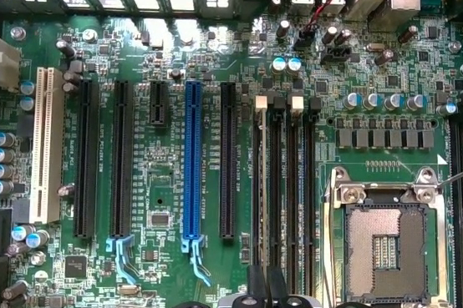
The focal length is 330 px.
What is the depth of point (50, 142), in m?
0.181
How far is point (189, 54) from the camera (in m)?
0.203
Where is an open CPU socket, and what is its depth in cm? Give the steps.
Position in the image: (386, 250)
Edge pixels: (323, 245), (445, 245)
Size in the image = 445 - 323 = 122 px
Physical size ≈ 7.7 cm
Depth = focal length · physical size / size in the image = 330 · 7.7 / 122 = 20.8 cm
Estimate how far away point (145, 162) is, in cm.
19.6
